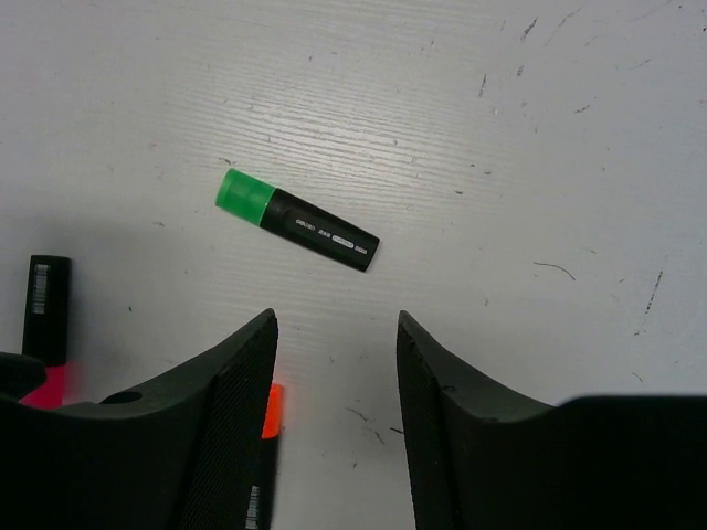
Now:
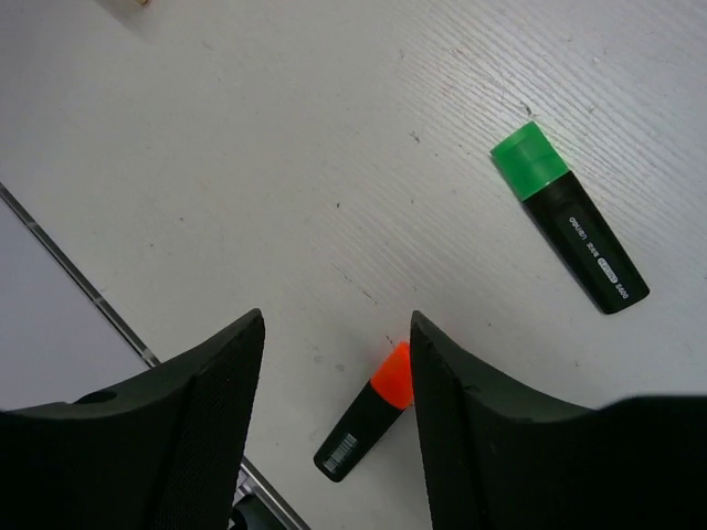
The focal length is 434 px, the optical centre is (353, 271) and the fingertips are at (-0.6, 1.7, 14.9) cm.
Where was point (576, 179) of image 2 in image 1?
[285, 192]
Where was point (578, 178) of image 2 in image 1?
[287, 190]
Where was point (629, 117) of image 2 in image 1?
[295, 132]
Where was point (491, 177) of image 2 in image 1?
[230, 221]
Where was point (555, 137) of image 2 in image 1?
[257, 170]
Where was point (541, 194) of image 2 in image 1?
[267, 213]
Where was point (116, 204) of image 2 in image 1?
out of view
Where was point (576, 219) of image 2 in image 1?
[300, 219]
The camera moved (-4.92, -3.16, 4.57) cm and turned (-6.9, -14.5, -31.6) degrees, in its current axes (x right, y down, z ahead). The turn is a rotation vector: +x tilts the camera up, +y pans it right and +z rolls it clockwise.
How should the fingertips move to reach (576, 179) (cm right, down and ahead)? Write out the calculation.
In image 1: (285, 192)
Lens distortion: small
With the camera's turn undone = (285, 192) rotated by (6.9, 14.5, 31.6) degrees = (458, 143)
Shift in x = 458 - 576 = -118 px
Pixels from centre = 458 - 353 = 105 px
Depth = (focal length * move right - pixels from centre * move ahead) / shift = (434 * (-4.92) - 105 * 4.57) / (-118) = (-2135.28 - 479.85) / (-118) = -2615.13 / (-118) = 22.2 cm
Right of the camera = (x - centre x) * depth / focal length = (576 - 353) * 22.2 / 434 = 11.4 cm
Down from the camera = (y - centre y) * depth / focal length = (179 - 271) * 22.2 / 434 = -4.7 cm
From the fingertips = (right, down, depth) - fingertips = (11.4, -4.7, 22.2) - (-0.6, 1.7, 14.9) = (12.0, -6.4, 7.3) cm
Between the fingers? no
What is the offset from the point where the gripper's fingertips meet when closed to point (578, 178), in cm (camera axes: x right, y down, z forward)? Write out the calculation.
In image 1: (287, 190)
Lens distortion: small
With the camera's turn undone = (287, 190) rotated by (6.9, 14.5, 31.6) degrees = (461, 143)
Shift in x = 461 - 578 = -117 px
Pixels from centre = 461 - 353 = 108 px
Depth = (focal length * move right - pixels from centre * move ahead) / shift = (434 * (-4.92) - 108 * 4.57) / (-117) = (-2135.28 - 493.56) / (-117) = -2628.84 / (-117) = 22.5 cm
Right of the camera ≈ 11.8 cm
Down from the camera ≈ -4.9 cm
From the fingertips = (right, down, depth) - fingertips = (11.8, -4.9, 22.5) - (-0.6, 1.7, 14.9) = (12.4, -6.6, 7.6) cm
Between the fingers? no
